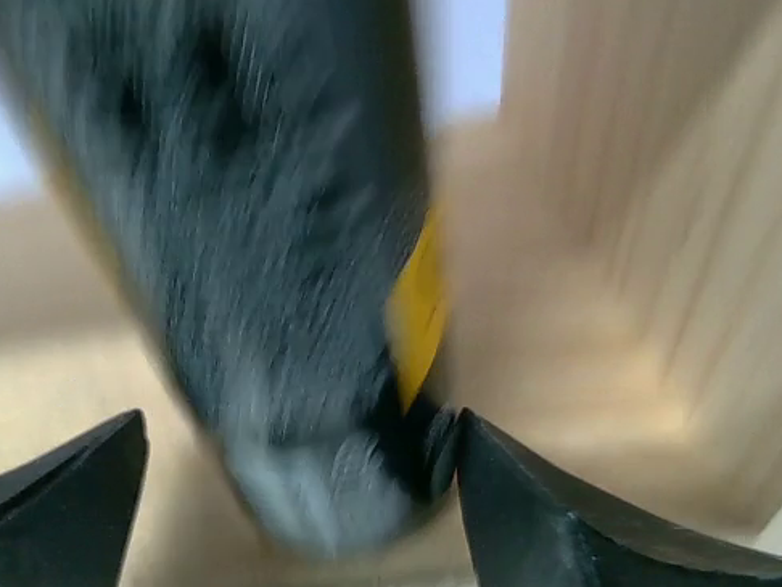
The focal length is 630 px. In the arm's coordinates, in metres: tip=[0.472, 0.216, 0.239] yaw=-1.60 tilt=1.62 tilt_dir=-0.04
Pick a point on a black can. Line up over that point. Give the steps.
Black can: pixel (259, 243)
Going straight down, the gripper lands at: (311, 470)
Gap right in the picture ≈ 0.010 m (measured in the arm's xy plane; from this camera angle, the point appears left of the landing spot)
Gap up in the picture ≈ -0.023 m (measured in the arm's xy plane; from this camera angle, the point appears above the landing spot)
Picture right, in the arm's axes = (cos(yaw), sin(yaw)) = (cos(-1.60), sin(-1.60)) = (-0.029, -1.000)
Picture up, in the arm's axes = (-sin(yaw), cos(yaw)) = (1.000, -0.029)
Move = gap right × picture right + gap up × picture up = 0.010 × (-0.029, -1.000) + (-0.023) × (1.000, -0.029) = (-0.023, -0.009) m
Target = tip + move = (0.472, 0.216) + (-0.023, -0.009) = (0.449, 0.207) m
Length of the move = √((-0.023)² + (-0.009)²) = 0.025 m
Lined up to begin with (within 0.02 m)? 0.025 ≥ 0.02, so no
